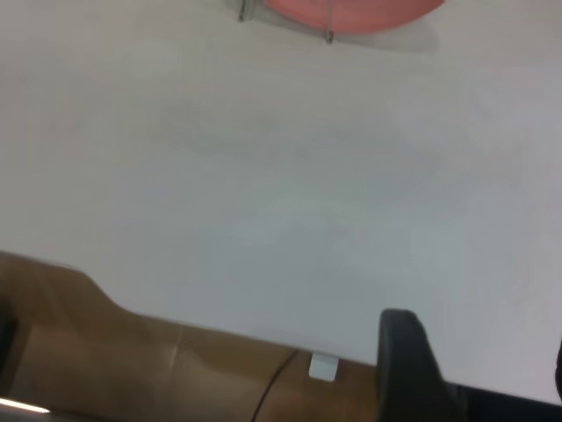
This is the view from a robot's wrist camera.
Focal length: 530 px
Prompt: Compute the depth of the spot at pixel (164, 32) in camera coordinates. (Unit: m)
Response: ~0.496 metres

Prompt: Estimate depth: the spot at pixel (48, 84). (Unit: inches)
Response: ~18.6 inches

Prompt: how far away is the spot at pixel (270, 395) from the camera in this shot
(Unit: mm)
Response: ~1278 millimetres

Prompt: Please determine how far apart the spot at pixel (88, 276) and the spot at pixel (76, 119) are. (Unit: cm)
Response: ~13.9 centimetres

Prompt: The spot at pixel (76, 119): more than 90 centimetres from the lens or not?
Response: no

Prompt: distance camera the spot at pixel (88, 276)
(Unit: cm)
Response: ~42.6 centimetres

